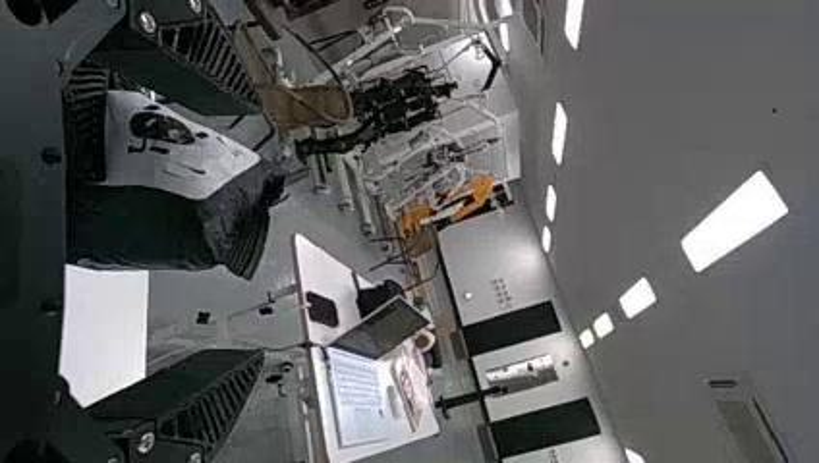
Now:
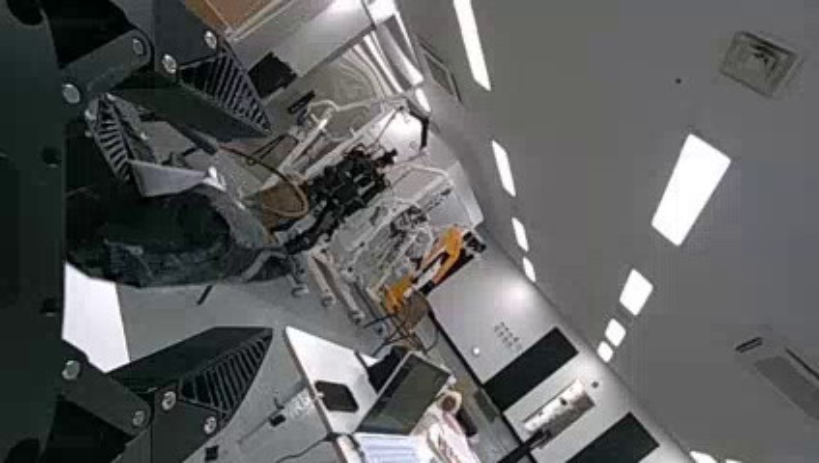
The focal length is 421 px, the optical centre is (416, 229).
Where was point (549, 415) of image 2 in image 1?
[512, 374]
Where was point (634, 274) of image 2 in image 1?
[643, 282]
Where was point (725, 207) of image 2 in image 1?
[760, 253]
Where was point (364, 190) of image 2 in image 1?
[412, 113]
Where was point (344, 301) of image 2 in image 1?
[361, 212]
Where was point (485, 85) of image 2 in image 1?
[572, 42]
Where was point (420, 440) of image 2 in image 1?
[385, 367]
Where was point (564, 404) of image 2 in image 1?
[530, 369]
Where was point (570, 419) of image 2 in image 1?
[530, 384]
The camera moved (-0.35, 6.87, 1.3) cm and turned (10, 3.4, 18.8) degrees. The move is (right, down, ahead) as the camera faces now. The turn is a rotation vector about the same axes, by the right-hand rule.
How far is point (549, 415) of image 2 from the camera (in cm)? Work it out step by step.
Match in image 1: (512, 374)
Lens distortion: small
Corrected for the turn = (512, 374) rotated by (-10, -3.4, -18.8) degrees = (548, 420)
Parallax in y = 420 - 415 = 5 px, too small to triangulate
Depth by eye ~ 834.7 cm
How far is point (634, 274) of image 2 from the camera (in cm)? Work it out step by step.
Match in image 1: (643, 282)
Lens distortion: small
Corrected for the turn = (643, 282) rotated by (-10, -3.4, -18.8) degrees = (633, 282)
Parallax in y = 282 - 274 = 8 px, too small to triangulate
Depth by eye ~ 455.3 cm
